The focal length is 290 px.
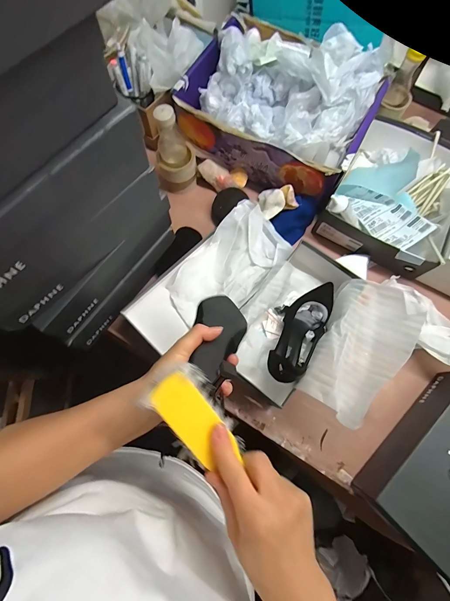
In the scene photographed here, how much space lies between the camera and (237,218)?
0.634m

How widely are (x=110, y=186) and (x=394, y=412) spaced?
2.128 feet

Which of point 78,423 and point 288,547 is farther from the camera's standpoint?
point 78,423

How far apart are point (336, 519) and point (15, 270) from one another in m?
1.024

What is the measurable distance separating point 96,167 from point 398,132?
71.3 cm

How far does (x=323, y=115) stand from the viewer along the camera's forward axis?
59.1 centimetres

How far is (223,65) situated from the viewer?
2.074 ft

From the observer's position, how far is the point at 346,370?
0.511 m

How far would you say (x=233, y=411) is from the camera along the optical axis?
1.911ft

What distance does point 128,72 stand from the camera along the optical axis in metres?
0.683

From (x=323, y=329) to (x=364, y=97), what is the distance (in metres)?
0.483

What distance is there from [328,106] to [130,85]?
1.512 feet

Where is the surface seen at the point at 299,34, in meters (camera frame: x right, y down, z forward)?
(0.172, -0.613, 0.677)

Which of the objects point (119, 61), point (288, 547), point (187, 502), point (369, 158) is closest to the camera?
point (288, 547)

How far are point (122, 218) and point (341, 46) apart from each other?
544 millimetres

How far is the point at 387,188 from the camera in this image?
683 mm

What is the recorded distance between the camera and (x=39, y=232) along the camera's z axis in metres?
0.334

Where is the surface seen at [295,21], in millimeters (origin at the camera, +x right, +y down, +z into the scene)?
(161, -633, 666)

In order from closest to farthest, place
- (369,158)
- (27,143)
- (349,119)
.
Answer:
(27,143)
(349,119)
(369,158)

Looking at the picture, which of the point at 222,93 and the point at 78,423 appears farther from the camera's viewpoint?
the point at 222,93

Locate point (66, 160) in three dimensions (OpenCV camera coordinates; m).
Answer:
(-0.165, -0.146, 0.304)

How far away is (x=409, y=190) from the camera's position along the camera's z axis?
680 mm

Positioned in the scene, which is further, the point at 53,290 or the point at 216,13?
the point at 216,13
